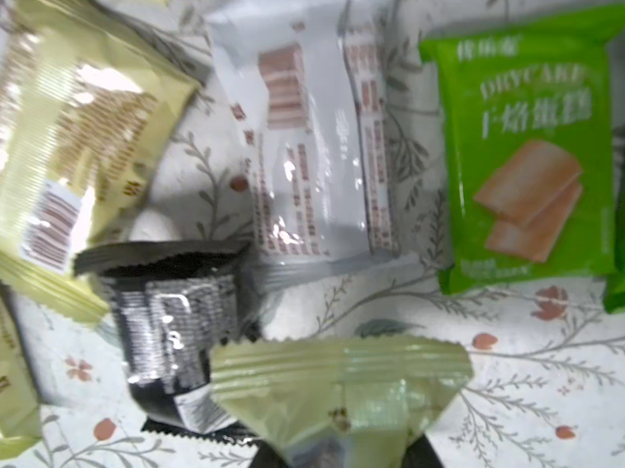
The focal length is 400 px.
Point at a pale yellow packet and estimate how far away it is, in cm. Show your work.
Position in the image: (88, 97)
Edge pixels: (9, 284), (115, 20)
Span in the image = sqrt((115 - 9)^2 + (284 - 20)^2) = 284 px
True span ≈ 8.4 cm
Distance = focal length * true span / span in the image = 400 * 8.4 / 284 = 11.8 cm
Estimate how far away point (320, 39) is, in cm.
10.6
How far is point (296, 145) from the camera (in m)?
0.111
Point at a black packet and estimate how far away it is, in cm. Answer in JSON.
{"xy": [175, 292], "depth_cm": 10.6}
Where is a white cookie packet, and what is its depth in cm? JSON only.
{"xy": [298, 31], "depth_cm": 10.7}
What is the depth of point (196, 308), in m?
0.108
